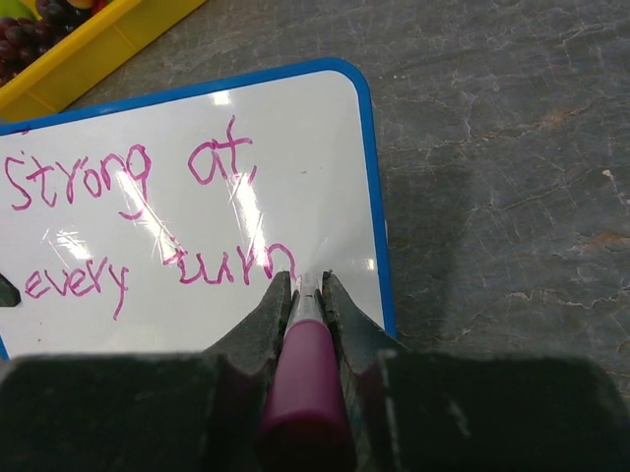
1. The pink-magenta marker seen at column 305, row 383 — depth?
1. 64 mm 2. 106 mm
1. 64 mm
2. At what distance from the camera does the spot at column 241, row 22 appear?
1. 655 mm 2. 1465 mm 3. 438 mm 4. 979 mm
3. 438 mm
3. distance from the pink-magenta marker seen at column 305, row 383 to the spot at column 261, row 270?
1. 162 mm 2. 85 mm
1. 162 mm
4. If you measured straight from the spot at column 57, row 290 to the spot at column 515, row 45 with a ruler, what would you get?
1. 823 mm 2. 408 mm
2. 408 mm
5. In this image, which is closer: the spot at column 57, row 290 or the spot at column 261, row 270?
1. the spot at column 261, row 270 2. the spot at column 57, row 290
1. the spot at column 261, row 270
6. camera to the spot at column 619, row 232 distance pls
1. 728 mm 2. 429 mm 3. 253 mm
3. 253 mm
